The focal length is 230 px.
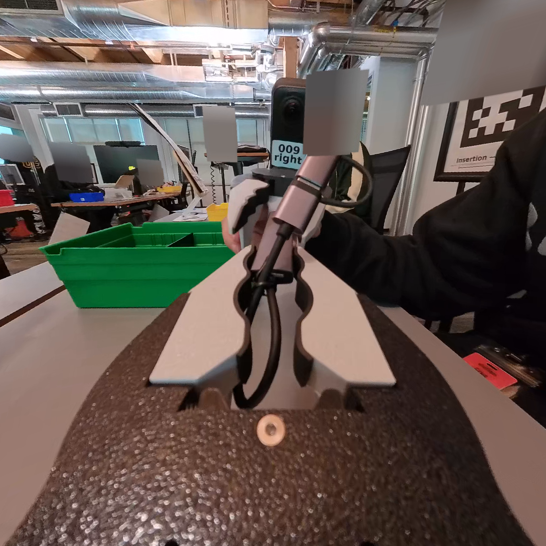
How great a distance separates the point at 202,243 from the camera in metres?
0.519

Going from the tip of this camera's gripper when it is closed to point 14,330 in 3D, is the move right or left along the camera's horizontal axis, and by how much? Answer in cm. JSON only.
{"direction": "left", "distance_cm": 35.4}

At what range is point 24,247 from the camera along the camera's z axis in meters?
3.579

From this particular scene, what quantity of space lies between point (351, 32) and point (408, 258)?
12.120ft

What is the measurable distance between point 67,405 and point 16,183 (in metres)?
5.324

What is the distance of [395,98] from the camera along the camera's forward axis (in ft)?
11.010

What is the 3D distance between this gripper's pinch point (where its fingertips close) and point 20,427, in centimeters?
25.4

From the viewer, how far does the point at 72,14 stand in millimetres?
2521

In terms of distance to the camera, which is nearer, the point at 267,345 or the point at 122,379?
the point at 122,379

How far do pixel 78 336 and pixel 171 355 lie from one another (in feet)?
1.065

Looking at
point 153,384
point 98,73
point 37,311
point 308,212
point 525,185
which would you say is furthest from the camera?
point 98,73

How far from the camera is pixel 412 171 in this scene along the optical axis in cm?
342.5

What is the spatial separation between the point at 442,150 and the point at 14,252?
16.477ft

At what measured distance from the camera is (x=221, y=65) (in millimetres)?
4403

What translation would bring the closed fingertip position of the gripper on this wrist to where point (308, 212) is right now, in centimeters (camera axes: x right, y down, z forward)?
(1.7, -1.4, -4.4)

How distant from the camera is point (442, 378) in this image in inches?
2.54

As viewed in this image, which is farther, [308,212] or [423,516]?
[308,212]

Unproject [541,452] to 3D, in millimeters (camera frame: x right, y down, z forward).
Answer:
(191, 128, 163)

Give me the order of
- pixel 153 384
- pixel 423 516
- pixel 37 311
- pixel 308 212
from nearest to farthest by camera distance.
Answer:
pixel 423 516
pixel 153 384
pixel 308 212
pixel 37 311

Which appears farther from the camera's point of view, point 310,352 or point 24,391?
point 24,391

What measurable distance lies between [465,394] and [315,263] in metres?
0.213

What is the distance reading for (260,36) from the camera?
2871 mm

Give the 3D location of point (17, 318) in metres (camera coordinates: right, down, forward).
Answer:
(-0.383, 0.068, 0.343)

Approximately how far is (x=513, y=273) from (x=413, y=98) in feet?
13.778

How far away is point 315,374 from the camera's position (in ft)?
0.229

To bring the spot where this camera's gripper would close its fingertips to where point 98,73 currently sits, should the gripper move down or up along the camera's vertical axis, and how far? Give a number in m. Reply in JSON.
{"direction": "up", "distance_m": 3.784}

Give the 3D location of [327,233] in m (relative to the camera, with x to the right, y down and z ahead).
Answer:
(0.079, -0.058, 0.334)
